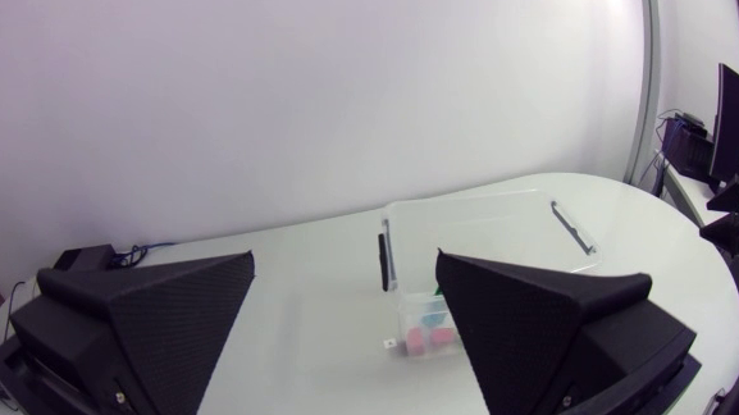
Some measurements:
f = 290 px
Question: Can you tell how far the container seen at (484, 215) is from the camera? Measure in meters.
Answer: Approximately 0.432 m

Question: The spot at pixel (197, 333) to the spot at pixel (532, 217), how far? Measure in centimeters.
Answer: Approximately 49.2 cm

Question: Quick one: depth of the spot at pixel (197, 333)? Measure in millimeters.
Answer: Approximately 63 mm

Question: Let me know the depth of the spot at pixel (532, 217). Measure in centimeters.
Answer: Approximately 43.7 cm

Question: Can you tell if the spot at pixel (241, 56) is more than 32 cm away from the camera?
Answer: Yes

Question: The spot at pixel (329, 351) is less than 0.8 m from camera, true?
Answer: Yes

